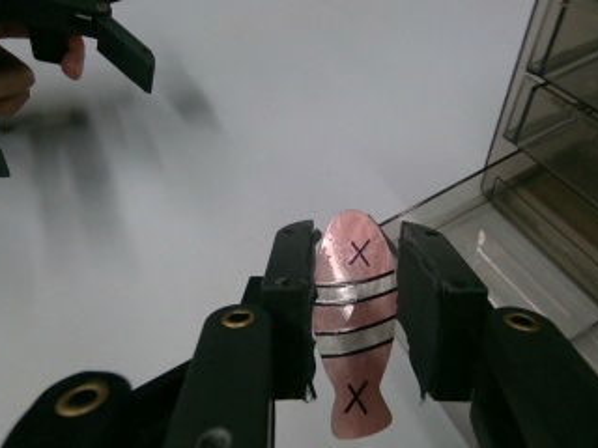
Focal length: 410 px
At which pixel can you see the open drawer, and how far away, in cm?
Answer:
(527, 252), 18.1 cm
Quick one: the surface at (58, 99) or the surface at (430, 84), which is farther out from the camera?
Answer:
the surface at (58, 99)
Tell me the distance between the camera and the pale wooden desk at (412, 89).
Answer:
The camera can't see the pale wooden desk from here.
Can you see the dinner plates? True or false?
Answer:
false
For the log: distance between the surface at (169, 146) and the surface at (355, 299)?
Answer:
21.1 cm
